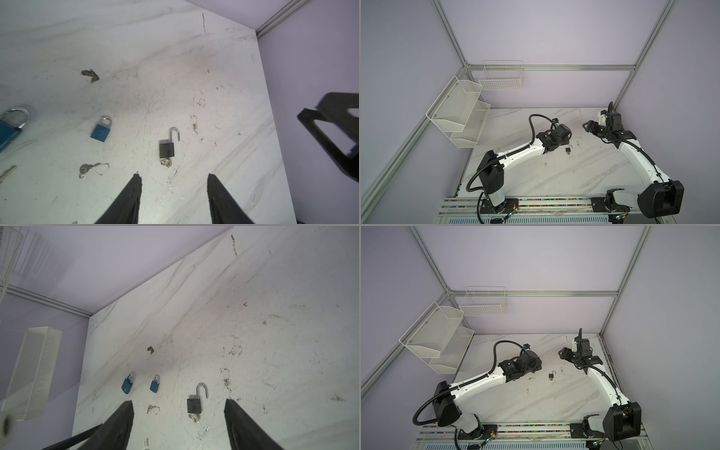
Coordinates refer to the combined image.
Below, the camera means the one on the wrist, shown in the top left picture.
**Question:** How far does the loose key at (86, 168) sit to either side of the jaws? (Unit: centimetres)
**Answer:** 15.4 centimetres left

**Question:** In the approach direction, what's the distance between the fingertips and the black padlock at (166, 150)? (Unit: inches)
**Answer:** 5.7 inches

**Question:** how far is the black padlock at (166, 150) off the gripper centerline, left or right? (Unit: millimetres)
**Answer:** 18 millimetres left

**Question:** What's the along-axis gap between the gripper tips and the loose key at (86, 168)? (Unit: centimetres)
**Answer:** 9.4 centimetres

